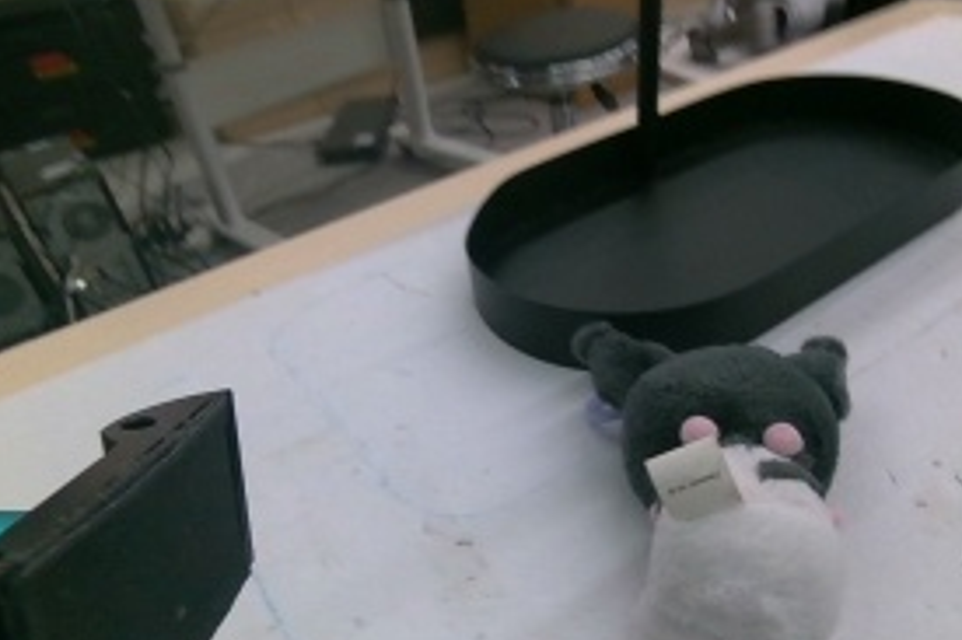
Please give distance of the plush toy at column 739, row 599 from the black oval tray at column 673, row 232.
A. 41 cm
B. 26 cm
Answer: B. 26 cm
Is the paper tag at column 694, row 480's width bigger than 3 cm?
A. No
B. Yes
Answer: A. No
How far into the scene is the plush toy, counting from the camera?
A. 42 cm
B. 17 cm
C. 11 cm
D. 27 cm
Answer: B. 17 cm
